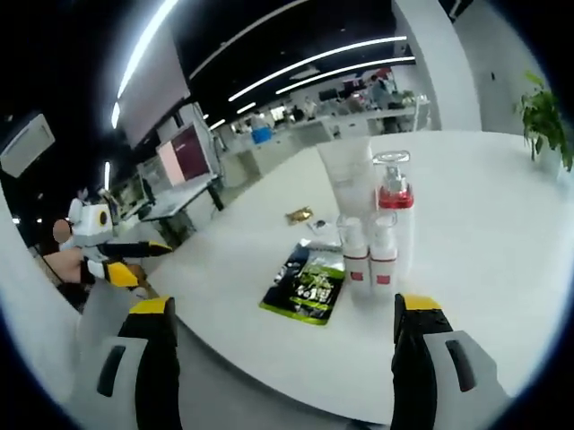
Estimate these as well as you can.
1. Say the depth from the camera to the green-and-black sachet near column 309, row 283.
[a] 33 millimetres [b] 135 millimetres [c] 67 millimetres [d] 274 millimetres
d
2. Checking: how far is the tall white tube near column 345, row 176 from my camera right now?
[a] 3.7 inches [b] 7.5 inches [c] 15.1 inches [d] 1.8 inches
b
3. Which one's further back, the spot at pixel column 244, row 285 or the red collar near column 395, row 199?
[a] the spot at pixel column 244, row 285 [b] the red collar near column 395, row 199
a
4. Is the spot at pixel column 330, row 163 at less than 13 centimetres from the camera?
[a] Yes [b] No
b
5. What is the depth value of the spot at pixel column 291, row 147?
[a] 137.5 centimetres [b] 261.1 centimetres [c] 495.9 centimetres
b
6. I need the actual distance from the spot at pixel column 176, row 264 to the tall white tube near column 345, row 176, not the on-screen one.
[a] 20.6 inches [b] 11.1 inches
a
